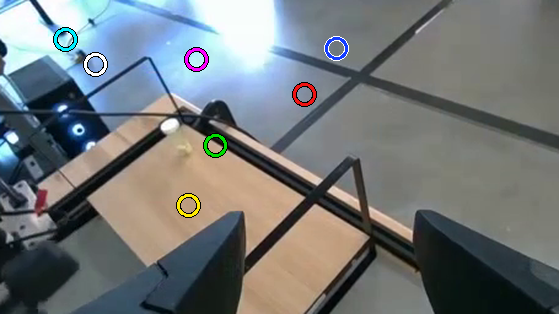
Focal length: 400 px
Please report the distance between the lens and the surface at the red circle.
Approximately 2.20 metres
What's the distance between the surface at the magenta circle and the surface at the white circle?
Approximately 0.93 metres
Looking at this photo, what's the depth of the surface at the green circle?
Approximately 0.64 metres
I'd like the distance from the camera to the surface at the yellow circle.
Approximately 0.57 metres
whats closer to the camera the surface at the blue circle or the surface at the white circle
The surface at the blue circle
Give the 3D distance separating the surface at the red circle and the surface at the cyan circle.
Approximately 2.58 metres
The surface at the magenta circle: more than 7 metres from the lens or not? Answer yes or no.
No
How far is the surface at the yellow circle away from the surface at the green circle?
Approximately 0.12 metres
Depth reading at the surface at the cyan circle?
Approximately 3.64 metres
